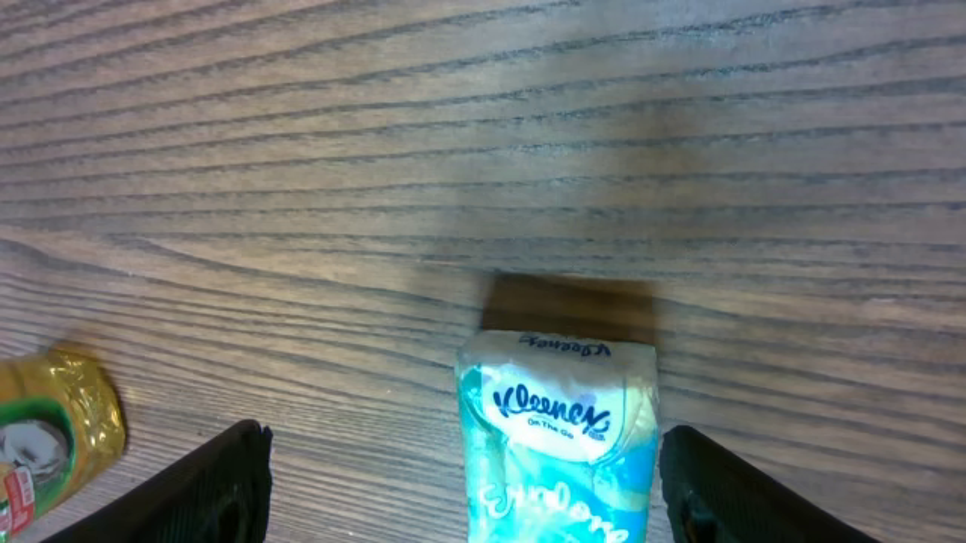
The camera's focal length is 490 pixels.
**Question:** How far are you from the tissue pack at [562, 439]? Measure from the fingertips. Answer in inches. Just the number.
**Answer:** 1.4

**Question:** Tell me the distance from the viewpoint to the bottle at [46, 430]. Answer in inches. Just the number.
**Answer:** 7.0

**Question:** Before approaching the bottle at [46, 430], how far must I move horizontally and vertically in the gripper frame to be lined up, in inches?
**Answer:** left: 6.3, down: 2.2

